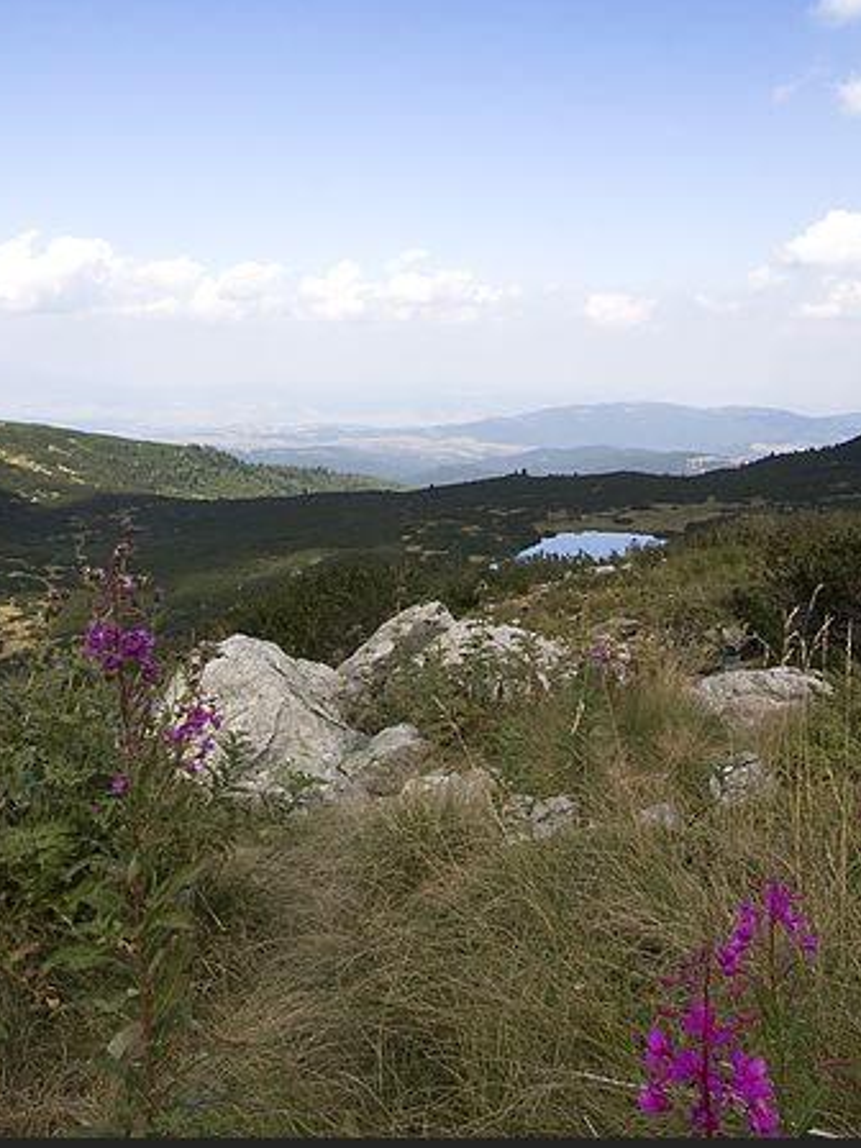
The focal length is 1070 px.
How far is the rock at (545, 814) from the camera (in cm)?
410.9
